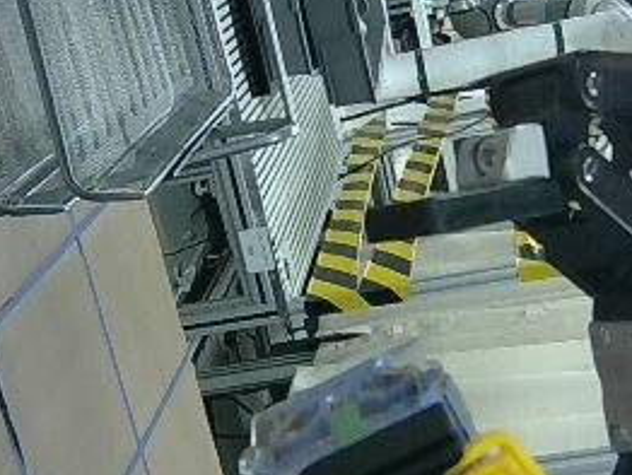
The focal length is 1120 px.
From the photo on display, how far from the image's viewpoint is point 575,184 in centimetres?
24.9

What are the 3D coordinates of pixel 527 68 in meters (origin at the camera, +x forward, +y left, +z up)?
(0.262, -0.050, 0.040)

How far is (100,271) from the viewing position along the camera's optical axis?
1.140 metres

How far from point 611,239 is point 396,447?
0.328 feet

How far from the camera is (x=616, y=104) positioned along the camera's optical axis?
264 mm

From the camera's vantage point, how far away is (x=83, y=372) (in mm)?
1064

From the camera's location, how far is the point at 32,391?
0.946m

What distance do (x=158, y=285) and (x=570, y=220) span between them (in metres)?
1.085

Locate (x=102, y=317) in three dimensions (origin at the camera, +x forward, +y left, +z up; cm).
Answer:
(112.2, 21.2, -7.9)

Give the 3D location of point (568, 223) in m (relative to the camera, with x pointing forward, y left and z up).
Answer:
(0.262, -0.059, 0.003)

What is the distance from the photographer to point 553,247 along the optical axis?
26.3 cm

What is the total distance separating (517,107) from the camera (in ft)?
0.860

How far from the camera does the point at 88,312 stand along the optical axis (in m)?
1.092

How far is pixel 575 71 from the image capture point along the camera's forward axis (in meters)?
0.253
